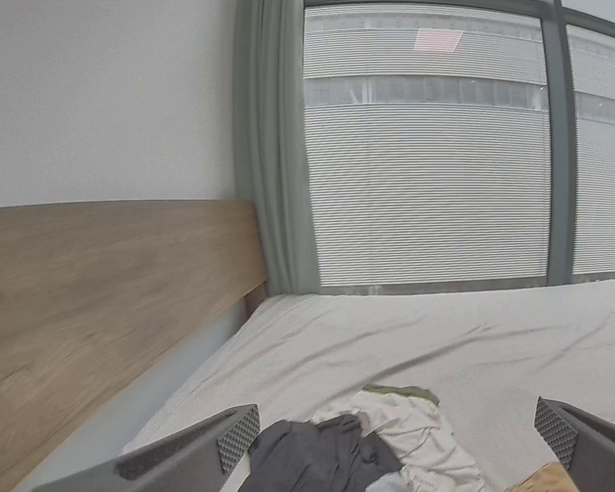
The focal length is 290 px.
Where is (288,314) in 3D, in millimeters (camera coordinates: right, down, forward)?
(-86, 279, 1229)

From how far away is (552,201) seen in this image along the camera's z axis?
126.5 centimetres

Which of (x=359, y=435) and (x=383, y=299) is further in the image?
(x=383, y=299)

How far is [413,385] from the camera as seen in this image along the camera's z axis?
64.3cm

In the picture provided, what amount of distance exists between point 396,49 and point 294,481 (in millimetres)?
1792

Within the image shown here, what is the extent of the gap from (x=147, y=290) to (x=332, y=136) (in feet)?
3.76

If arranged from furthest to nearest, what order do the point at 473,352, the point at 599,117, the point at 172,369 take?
the point at 599,117, the point at 172,369, the point at 473,352

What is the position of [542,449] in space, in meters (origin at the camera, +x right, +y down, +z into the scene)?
(0.402, 0.378, 0.349)

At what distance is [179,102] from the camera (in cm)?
99.1

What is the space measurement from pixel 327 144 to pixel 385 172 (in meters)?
0.33

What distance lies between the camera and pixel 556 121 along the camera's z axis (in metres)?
1.17

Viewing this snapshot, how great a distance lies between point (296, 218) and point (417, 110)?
0.84 metres

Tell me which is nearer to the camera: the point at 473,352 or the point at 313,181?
the point at 473,352

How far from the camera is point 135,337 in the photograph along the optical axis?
659 millimetres

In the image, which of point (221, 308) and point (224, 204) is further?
point (224, 204)

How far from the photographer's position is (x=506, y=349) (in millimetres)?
706

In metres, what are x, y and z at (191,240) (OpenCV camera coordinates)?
(-0.371, -0.021, 0.950)

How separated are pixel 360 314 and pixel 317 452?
0.74 meters

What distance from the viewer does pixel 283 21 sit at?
1.26 m

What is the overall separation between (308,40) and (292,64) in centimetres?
34.3

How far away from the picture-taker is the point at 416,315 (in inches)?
42.28

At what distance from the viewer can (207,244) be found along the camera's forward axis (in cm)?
103.9

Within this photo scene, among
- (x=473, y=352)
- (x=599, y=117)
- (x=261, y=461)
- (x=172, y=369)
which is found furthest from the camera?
(x=599, y=117)
